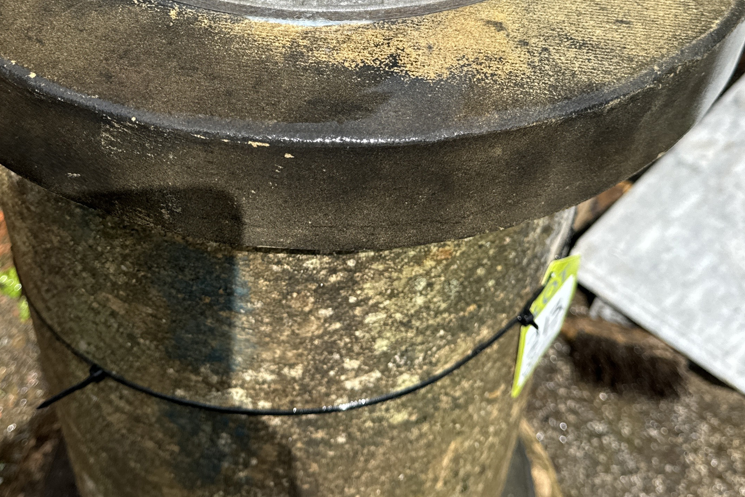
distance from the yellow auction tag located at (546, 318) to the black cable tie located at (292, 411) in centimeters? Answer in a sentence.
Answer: My estimate is 19.3 cm.
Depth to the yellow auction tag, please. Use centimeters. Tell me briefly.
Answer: Estimated at 95.4 cm.
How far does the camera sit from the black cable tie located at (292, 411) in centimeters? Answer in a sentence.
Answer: It's 86.1 cm away.
